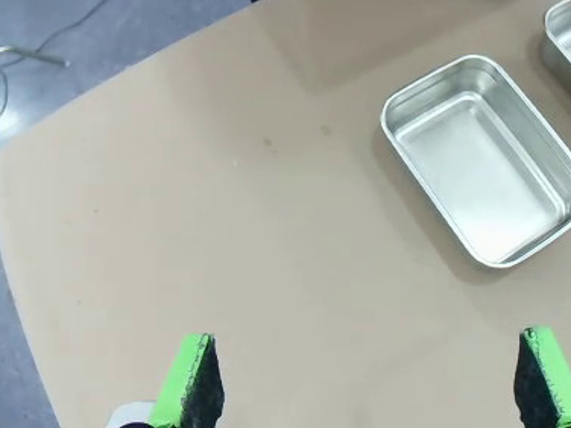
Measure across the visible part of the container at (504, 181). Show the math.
Real size ≈ 12.8 cm
Edge pixels: (430, 198), (543, 118)
Size in pixels = sqrt((543 - 430)^2 + (198 - 118)^2) = 138 px
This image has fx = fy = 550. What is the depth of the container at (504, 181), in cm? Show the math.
Depth = focal length * real size / size in pixels = 550 * 12.8 / 138 = 51.0 cm
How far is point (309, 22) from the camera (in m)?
0.583
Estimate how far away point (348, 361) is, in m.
0.464
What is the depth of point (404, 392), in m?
0.453
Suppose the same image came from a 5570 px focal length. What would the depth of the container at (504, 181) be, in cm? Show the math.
Depth = focal length * real size / size in pixels = 5570 * 12.8 / 138 = 516.6 cm
